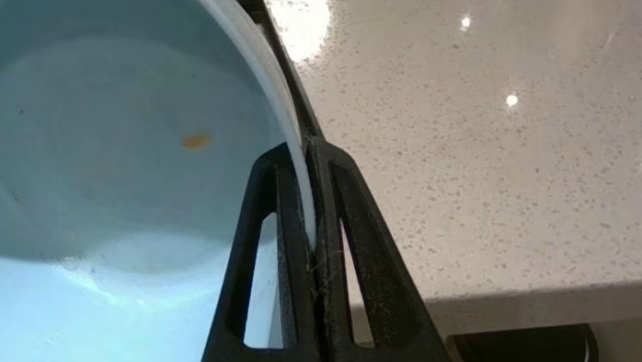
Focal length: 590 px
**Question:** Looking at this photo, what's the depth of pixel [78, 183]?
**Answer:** 18.7 centimetres

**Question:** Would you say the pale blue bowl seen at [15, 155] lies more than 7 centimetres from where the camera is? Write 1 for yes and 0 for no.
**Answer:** 1

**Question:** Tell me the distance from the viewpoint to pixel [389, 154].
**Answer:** 39.0 centimetres

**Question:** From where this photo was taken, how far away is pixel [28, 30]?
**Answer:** 16.4 centimetres

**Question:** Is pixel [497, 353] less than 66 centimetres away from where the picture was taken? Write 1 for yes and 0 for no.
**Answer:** 0

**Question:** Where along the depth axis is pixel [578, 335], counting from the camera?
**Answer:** 91.2 centimetres

